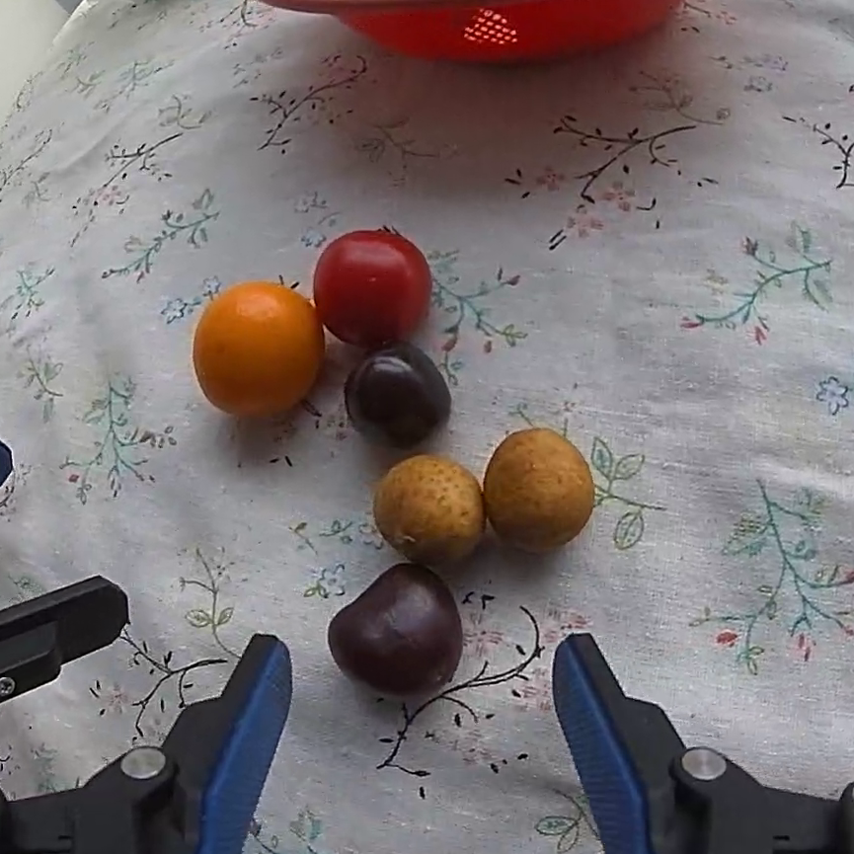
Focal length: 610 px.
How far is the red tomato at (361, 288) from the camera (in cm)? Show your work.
True span ≈ 3.0 cm
Endpoints: (313, 288), (430, 288)
Span in pixels = 430 − 313 = 117 px
Distance from the camera = focal length × true span ÷ span in pixels = 610 × 3.0 ÷ 117 = 15.6 cm
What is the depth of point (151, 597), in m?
0.167
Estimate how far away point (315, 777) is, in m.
0.146
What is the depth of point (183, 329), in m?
0.185
